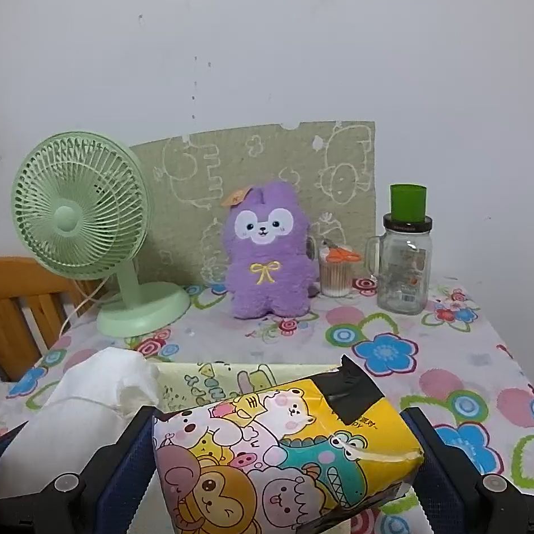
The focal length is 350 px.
<question>gripper aperture needed for the purple plush rabbit located at [272, 272]?</question>
<answer>Approximately 120 mm.</answer>
<question>Tell me how far into the scene the green desk fan located at [80, 201] sits, measured from the camera.</question>
<answer>Around 369 mm.</answer>
<question>How do the purple plush rabbit located at [272, 272] and the yellow cartoon tissue pack located at [259, 471] compare, which is closer to the camera?</question>
<answer>The yellow cartoon tissue pack is closer.</answer>
